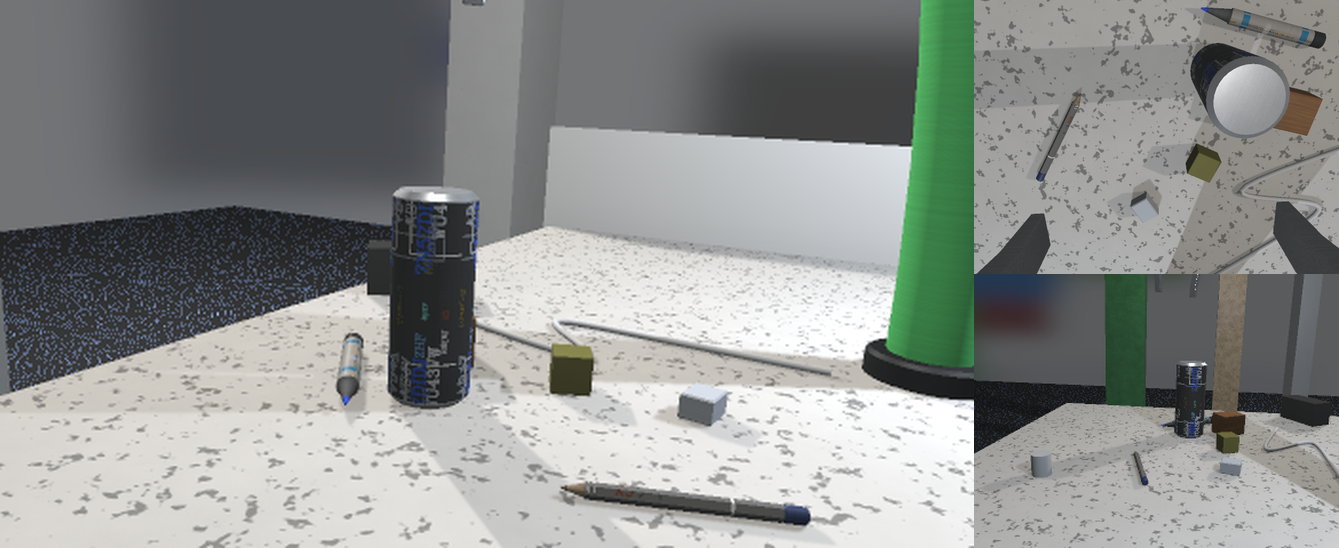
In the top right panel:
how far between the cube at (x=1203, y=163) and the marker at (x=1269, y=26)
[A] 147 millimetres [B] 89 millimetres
[A] 147 millimetres
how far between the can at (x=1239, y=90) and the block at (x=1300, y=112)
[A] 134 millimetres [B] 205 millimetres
[A] 134 millimetres
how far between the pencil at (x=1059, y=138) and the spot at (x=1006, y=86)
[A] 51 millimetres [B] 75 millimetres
[B] 75 millimetres
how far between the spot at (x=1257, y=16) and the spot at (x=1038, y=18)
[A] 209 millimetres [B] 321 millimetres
[A] 209 millimetres
